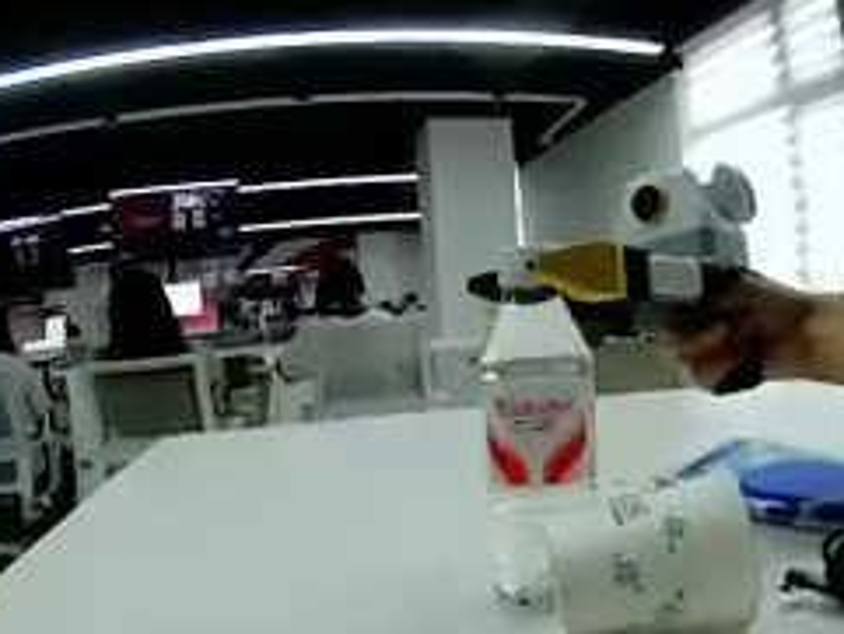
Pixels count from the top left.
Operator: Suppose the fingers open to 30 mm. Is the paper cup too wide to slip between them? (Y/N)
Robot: Y
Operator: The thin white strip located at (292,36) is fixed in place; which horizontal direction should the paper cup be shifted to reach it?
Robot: Left
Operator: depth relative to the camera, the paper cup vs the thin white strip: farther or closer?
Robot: Closer
